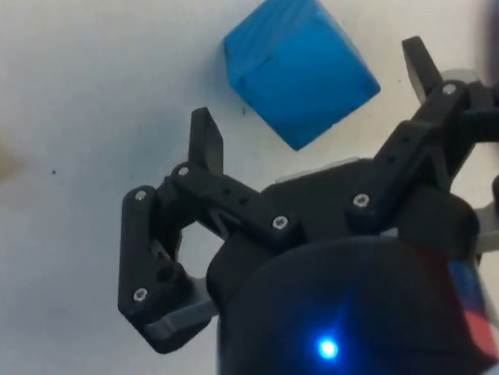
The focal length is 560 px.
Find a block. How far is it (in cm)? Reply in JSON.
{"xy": [295, 68], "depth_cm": 22.8}
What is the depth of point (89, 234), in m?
0.36
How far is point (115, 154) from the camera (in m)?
0.32
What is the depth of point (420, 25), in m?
0.29
